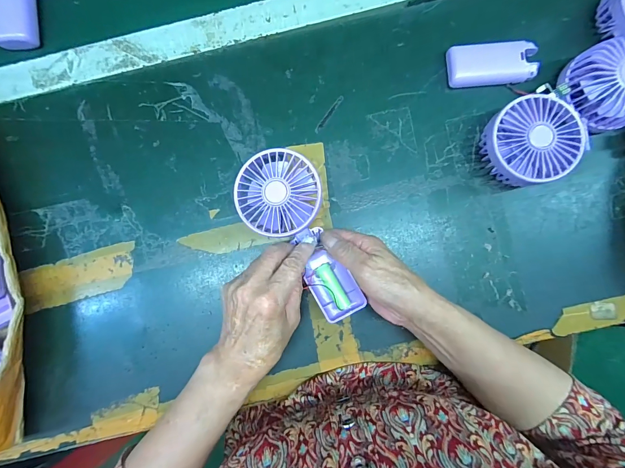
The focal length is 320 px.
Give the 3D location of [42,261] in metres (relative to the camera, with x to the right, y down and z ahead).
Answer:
(-0.308, 0.031, 0.356)

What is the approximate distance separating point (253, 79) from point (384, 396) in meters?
0.353

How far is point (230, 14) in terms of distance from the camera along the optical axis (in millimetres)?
358

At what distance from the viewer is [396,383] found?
1.120 ft

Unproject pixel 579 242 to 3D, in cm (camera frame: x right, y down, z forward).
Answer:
(29.1, 0.9, 35.9)

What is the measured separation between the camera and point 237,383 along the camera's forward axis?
273 millimetres

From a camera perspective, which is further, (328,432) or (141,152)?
(141,152)

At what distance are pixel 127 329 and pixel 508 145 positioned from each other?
0.454 meters

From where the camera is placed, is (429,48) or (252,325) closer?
(252,325)

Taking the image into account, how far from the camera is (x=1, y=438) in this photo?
0.308 metres

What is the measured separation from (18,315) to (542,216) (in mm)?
565

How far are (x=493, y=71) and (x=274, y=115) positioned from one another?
24.5cm

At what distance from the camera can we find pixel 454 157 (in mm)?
362

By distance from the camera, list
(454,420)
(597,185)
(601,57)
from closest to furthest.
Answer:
(454,420), (601,57), (597,185)

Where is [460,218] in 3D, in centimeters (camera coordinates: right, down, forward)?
(16.2, -1.7, 35.8)

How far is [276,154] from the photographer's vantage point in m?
0.317

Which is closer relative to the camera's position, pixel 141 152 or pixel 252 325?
pixel 252 325

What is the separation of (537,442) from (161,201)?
436 millimetres

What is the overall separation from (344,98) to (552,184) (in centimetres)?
25.1

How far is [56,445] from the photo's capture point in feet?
1.140

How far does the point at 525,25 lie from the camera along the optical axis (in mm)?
374

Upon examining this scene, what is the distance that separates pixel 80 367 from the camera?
35.6cm

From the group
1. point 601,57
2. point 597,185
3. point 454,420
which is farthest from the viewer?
point 597,185
